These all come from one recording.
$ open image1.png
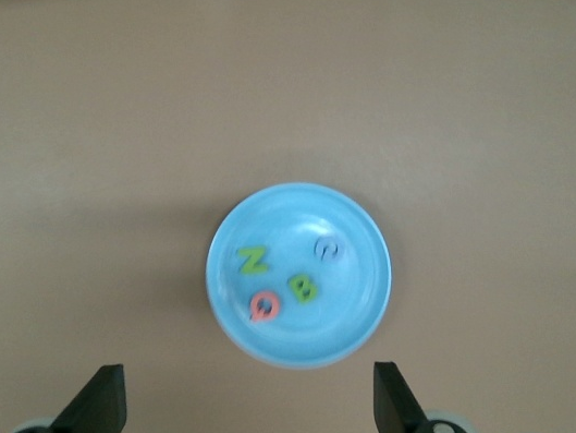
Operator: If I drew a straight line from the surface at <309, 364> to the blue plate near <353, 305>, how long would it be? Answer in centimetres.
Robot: 8.0 cm
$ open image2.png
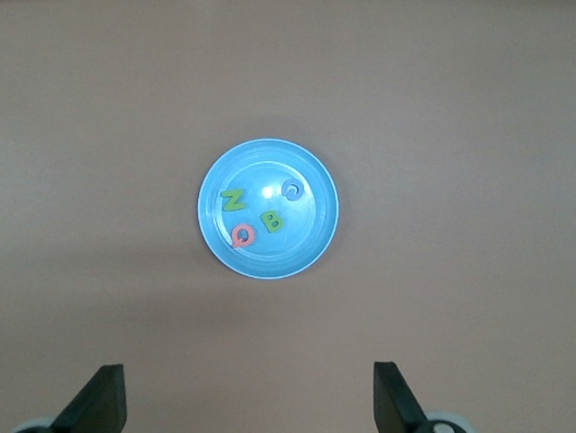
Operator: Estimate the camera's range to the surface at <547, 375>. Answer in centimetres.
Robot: 63.5 cm
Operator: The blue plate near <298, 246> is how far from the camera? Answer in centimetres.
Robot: 61.2 cm
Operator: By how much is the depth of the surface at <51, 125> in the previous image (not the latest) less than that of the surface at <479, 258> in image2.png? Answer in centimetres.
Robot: 14.1 cm
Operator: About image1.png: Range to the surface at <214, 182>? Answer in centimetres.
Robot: 48.2 cm
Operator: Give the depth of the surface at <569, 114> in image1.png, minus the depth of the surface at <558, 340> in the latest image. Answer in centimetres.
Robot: -17.7 cm
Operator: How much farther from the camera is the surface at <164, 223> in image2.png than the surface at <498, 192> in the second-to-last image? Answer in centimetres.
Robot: 15.2 cm
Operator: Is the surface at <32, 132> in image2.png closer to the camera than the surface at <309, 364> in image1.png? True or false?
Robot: False
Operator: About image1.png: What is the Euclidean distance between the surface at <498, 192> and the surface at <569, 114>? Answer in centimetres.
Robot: 11.1 cm
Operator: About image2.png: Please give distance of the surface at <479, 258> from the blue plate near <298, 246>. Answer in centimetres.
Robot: 27.0 cm
